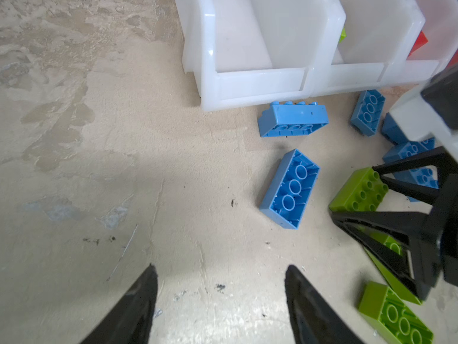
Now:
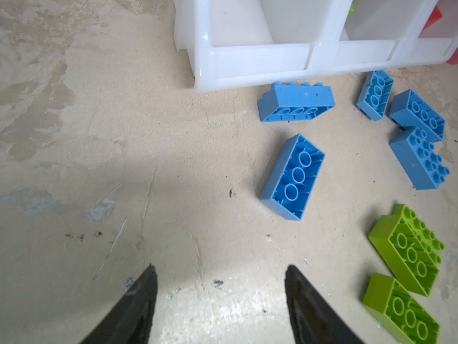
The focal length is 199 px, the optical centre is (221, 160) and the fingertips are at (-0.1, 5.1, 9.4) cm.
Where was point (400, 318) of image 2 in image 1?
[394, 325]
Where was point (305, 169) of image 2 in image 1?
[301, 181]
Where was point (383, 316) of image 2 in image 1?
[378, 322]
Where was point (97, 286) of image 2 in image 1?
[110, 287]
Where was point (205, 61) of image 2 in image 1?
[210, 84]
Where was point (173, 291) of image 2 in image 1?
[179, 293]
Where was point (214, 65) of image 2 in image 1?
[218, 88]
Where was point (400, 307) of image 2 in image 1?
[394, 314]
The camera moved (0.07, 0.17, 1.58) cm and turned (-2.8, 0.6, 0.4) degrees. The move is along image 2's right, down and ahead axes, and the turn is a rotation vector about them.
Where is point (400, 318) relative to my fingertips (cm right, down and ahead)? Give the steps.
Match in image 1: (394, 325)
Lens distortion: small, but non-square pixels can throw off triangulation
Depth ≈ 17.9 cm
Right of the camera ≈ 16.2 cm
Down from the camera ≈ 13.3 cm
Offset = (right, down, depth) - fingertips = (16.2, 13.3, 17.9) - (-0.1, 5.1, 9.4) = (16.3, 8.2, 8.5) cm
Between the fingers? no
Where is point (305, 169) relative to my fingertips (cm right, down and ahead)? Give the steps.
Match in image 1: (301, 181)
Lens distortion: small
Corrected for the turn = (301, 181) rotated by (2.8, -0.6, -0.4) degrees = (298, 171)
Disparity in x = 298 - 305 = -7 px, too small to triangulate
Depth ≈ 18.3 cm
Right of the camera = (x - centre x) × depth / focal length = (305 - 221) × 18.3 / 199 = 7.7 cm
Down from the camera = (y - centre y) × depth / focal length = (169 - 160) × 18.3 / 199 = 0.8 cm
Offset = (right, down, depth) - fingertips = (7.7, 0.8, 18.3) - (-0.1, 5.1, 9.4) = (7.8, -4.3, 8.9) cm
Between the fingers? no
